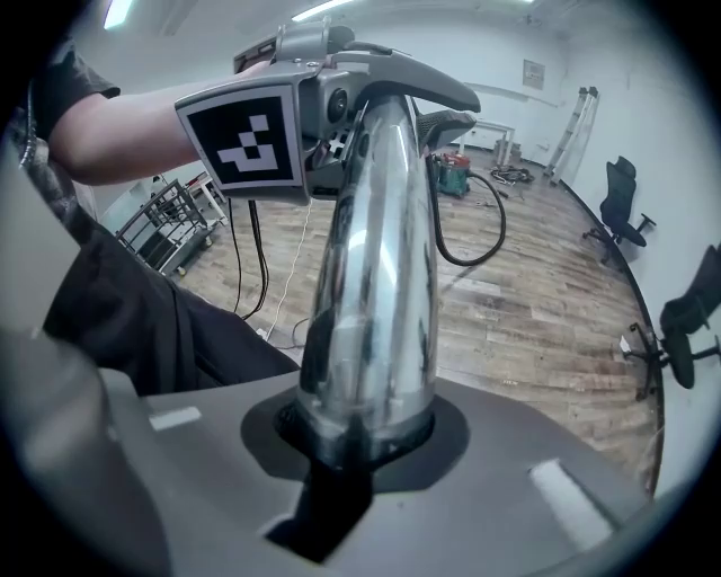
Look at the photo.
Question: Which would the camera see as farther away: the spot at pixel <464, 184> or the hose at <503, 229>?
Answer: the spot at pixel <464, 184>

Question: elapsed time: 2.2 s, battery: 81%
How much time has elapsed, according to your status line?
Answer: The elapsed time is 2.2 s.

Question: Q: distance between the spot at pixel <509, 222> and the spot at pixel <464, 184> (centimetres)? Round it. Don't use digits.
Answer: sixty-three centimetres

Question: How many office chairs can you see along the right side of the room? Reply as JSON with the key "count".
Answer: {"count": 2}

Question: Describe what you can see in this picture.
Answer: A shiny metallic cylinder stands up close in front of a gripper with a black-and-white marker, with a person's arm beside it and a room with a wood-look floor, office chairs and a ladder behind.

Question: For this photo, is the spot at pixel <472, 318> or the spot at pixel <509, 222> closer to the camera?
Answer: the spot at pixel <472, 318>

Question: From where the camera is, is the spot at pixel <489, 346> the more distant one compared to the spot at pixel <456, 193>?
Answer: no

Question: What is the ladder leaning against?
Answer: The white wall

